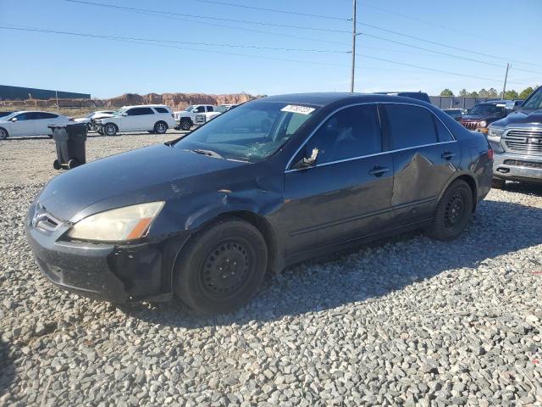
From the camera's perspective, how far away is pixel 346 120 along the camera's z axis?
3877 millimetres

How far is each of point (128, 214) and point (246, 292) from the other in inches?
43.0

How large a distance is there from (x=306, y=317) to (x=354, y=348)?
0.48 metres

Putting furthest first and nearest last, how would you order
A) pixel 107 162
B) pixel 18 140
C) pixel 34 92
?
pixel 34 92
pixel 18 140
pixel 107 162

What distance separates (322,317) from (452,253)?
6.87 ft

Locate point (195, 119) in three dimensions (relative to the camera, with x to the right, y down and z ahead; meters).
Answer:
(-5.13, -5.70, 28.00)

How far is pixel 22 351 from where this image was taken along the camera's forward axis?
2688 mm

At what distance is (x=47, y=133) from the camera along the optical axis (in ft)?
69.8

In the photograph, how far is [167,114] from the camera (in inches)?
960

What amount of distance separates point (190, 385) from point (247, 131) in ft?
7.79

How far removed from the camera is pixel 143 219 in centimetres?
275

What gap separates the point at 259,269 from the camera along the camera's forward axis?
3.27 meters

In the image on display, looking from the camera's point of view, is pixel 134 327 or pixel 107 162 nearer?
pixel 134 327

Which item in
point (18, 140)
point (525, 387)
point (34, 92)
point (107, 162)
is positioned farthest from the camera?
point (34, 92)

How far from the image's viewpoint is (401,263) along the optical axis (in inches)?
164

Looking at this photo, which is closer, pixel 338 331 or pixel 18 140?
pixel 338 331

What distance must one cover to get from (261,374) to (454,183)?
133 inches

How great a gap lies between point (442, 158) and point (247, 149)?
2.28 meters

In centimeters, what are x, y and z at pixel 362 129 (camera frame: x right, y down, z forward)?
(87, -71, 397)

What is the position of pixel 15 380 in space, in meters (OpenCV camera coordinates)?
(-1.50, 1.04, 2.44)

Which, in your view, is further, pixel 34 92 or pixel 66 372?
pixel 34 92

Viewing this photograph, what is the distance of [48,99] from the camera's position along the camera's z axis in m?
61.0

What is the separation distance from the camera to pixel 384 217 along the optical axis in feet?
13.4
